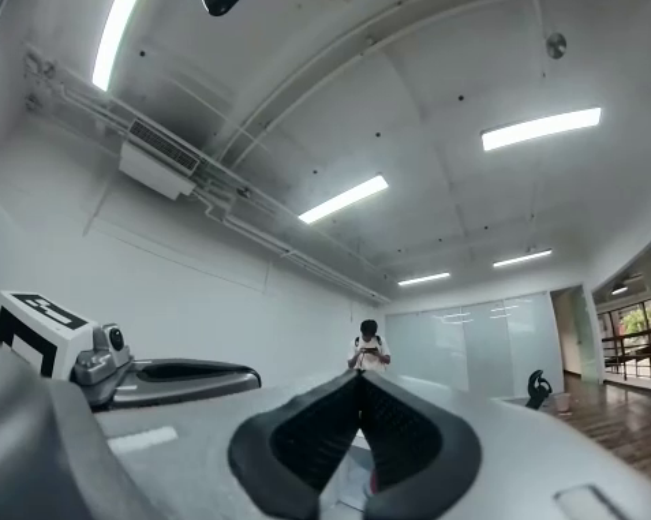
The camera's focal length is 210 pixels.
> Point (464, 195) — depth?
Around 2.65 m.
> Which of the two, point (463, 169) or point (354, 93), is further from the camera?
Point (463, 169).
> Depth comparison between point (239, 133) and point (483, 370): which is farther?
Point (483, 370).
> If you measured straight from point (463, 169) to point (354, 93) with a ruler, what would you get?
Around 1.72 m.
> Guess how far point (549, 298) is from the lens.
Around 2.65 m.
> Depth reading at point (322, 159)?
Around 2.53 m.
